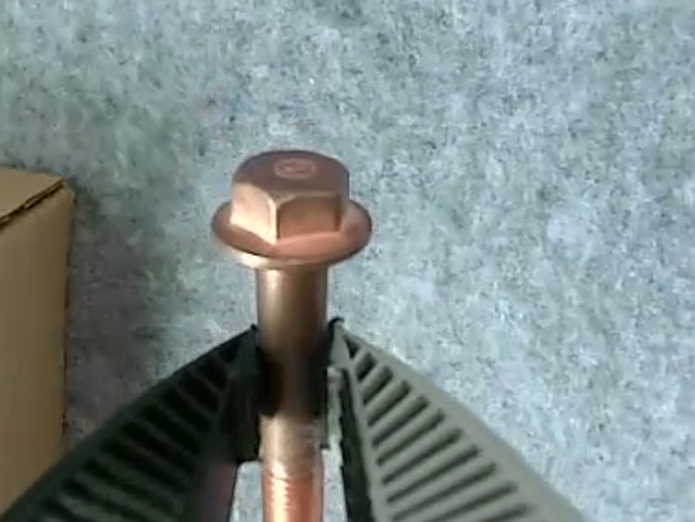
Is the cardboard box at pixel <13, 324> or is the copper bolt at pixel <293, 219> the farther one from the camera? cardboard box
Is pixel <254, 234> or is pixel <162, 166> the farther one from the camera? pixel <162, 166>
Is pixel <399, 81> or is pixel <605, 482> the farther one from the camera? pixel <605, 482>
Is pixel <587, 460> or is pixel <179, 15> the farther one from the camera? pixel <587, 460>
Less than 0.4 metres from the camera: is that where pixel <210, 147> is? yes
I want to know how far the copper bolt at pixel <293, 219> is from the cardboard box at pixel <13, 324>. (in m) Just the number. 0.12
